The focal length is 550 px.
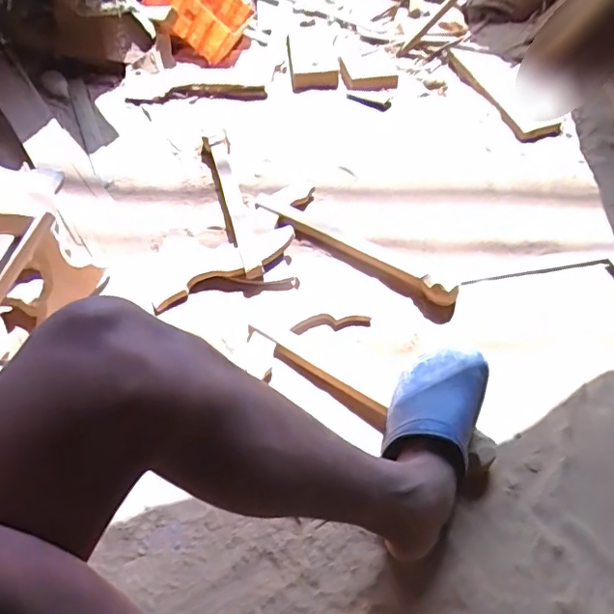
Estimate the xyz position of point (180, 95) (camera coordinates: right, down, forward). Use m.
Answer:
(-0.264, -0.441, 1.141)

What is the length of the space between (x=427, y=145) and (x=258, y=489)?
84.0cm

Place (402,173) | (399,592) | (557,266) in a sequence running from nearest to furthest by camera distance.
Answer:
1. (399,592)
2. (557,266)
3. (402,173)

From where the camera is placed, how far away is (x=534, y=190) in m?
1.017

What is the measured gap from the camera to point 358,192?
3.315 feet

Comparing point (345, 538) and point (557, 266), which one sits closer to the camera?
point (345, 538)

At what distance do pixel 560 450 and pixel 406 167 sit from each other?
576 millimetres

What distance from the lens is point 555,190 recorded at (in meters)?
1.011

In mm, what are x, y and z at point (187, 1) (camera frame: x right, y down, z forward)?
(-240, -616, 1105)

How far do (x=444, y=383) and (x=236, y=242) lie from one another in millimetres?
415

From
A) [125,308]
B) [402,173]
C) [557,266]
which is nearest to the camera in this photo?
[125,308]

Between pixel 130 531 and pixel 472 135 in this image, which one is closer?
pixel 130 531

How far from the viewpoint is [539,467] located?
733mm

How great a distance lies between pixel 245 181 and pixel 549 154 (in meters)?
0.581

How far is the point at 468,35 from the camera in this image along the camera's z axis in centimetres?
125.0

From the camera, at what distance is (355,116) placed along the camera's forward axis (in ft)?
3.647

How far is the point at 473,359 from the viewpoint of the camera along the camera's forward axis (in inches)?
26.53

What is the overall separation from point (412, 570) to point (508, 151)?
2.520 ft

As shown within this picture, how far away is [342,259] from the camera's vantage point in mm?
907

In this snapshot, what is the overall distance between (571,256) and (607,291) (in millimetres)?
79

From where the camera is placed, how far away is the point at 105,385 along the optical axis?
0.323m

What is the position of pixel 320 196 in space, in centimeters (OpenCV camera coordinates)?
(2.4, -20.0, 99.0)

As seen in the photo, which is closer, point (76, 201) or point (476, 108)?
point (76, 201)
